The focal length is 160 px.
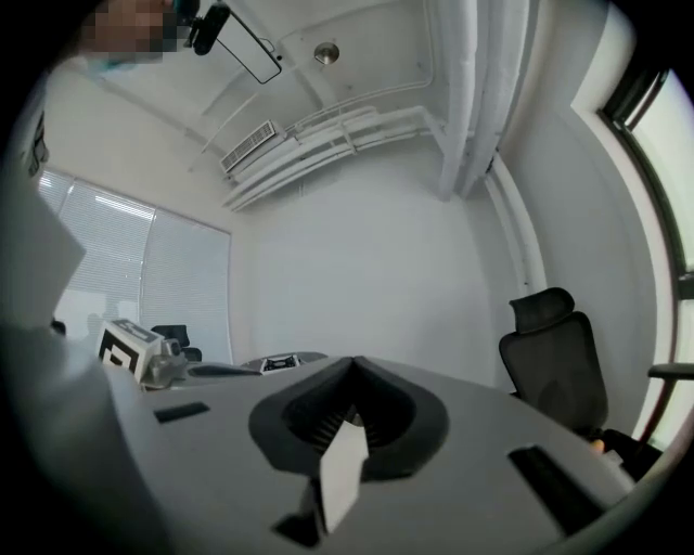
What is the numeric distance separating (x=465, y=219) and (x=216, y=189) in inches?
132.60

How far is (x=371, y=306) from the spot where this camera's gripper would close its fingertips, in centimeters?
147.8

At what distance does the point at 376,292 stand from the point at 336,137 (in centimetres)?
166.1

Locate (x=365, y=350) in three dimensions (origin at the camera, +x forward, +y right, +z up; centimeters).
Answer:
(149.9, 14.0, -74.0)

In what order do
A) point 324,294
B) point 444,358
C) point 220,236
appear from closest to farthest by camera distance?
point 444,358, point 324,294, point 220,236

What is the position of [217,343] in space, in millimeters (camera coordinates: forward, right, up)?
(1662, -1724, -882)

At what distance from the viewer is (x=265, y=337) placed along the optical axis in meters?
1.94

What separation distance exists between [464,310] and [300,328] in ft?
5.53

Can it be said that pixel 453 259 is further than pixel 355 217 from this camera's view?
No

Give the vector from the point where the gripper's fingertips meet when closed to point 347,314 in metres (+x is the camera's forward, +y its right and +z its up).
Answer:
(1.508, -0.034, -0.353)

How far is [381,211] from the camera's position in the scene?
1.65 metres

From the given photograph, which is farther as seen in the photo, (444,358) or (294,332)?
(294,332)

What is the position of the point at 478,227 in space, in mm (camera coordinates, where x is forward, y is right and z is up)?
(1294, 1209, 453)

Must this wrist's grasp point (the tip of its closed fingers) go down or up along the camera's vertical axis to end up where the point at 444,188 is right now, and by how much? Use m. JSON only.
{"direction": "up", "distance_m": 0.846}

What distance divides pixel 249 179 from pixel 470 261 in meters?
2.68

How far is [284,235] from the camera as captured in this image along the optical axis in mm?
2079

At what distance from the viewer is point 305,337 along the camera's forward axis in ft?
5.71

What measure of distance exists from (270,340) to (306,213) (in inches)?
67.99

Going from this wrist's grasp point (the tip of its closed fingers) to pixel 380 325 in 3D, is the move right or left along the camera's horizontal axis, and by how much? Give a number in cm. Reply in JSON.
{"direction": "right", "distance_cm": 27.6}

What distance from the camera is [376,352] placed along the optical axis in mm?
1463

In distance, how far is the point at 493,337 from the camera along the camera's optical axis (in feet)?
3.67

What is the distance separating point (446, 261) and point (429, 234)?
0.30 m

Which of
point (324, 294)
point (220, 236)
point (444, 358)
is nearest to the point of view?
point (444, 358)

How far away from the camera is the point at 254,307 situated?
6.836 feet

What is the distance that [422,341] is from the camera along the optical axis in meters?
1.34

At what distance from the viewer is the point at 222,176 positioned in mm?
2038
